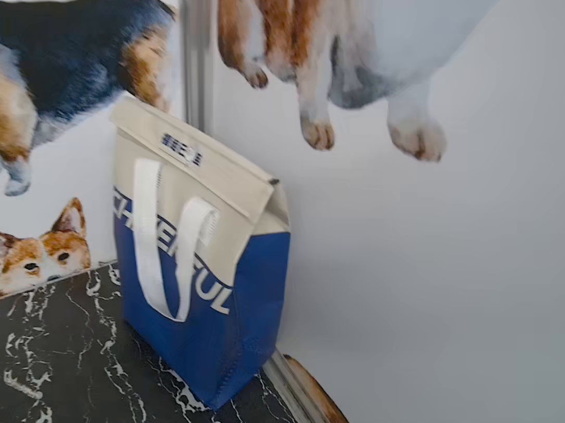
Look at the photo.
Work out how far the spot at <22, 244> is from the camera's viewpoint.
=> 44.1cm
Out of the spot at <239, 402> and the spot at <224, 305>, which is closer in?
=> the spot at <224, 305>
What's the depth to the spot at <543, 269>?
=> 23.4cm
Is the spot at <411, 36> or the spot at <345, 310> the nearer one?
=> the spot at <411, 36>
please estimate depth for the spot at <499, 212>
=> 24.7cm
